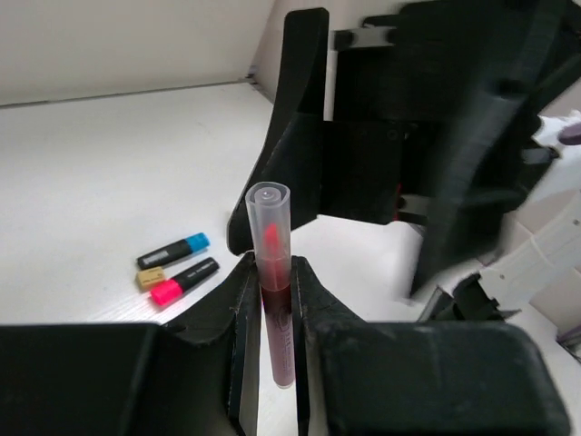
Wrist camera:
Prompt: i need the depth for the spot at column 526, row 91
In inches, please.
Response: Approximately 5.0 in.

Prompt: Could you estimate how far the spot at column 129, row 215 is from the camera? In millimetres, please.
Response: Depth: 522 mm.

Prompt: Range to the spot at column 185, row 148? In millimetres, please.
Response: 674 mm from the camera.

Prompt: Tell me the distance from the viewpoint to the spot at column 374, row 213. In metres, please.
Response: Its depth is about 0.179 m.

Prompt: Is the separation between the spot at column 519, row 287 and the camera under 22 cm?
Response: no

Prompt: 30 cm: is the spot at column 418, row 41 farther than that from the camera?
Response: no

